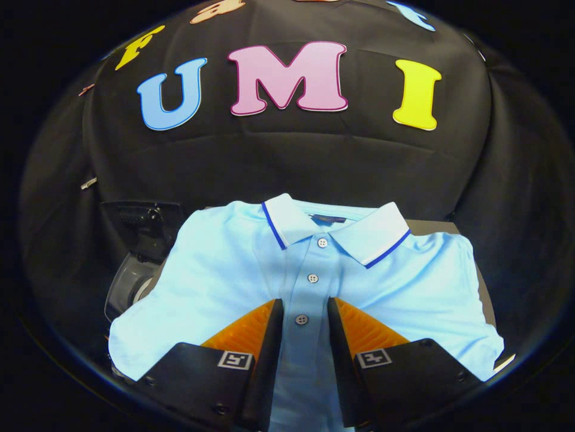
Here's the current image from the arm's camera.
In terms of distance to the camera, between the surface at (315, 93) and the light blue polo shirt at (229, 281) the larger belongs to the surface at (315, 93).
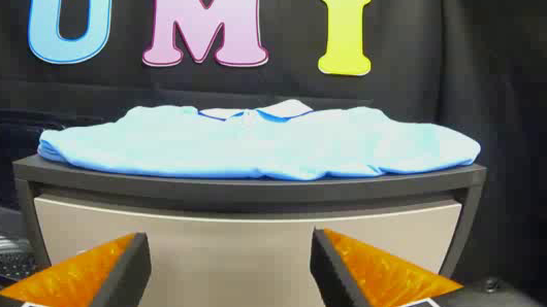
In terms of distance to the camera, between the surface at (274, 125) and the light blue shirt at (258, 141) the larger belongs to the surface at (274, 125).
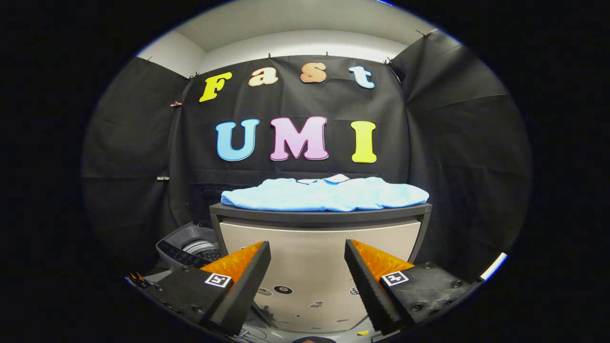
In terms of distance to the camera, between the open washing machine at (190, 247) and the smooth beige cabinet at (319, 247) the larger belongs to the open washing machine.
